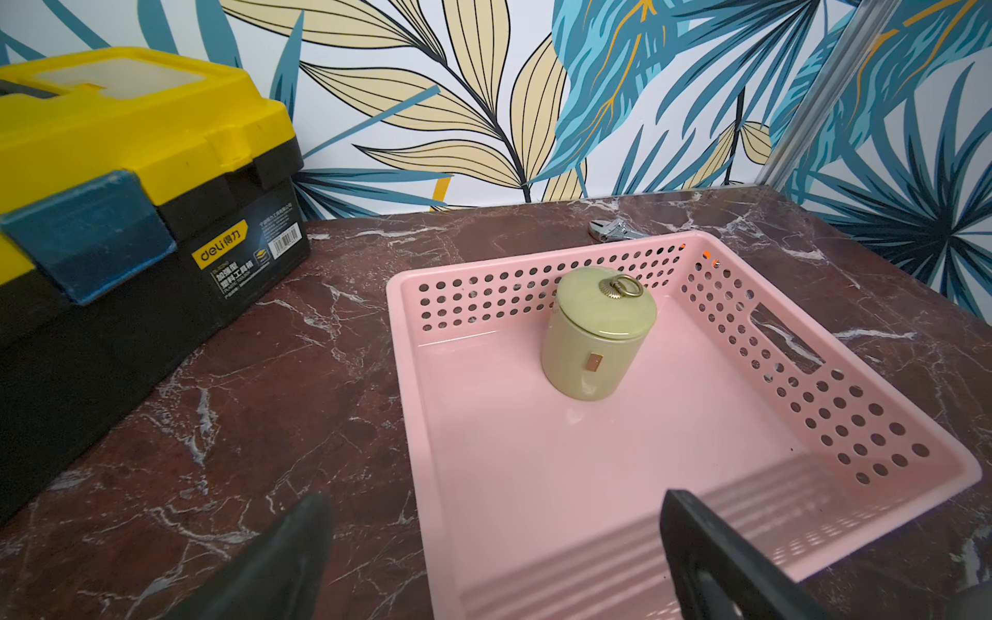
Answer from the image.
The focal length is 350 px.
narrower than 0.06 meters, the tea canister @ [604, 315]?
no
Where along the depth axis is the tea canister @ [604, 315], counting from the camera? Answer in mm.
263 millimeters
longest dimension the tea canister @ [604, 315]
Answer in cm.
11.0 centimeters
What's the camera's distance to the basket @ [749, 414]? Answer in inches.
12.7 inches
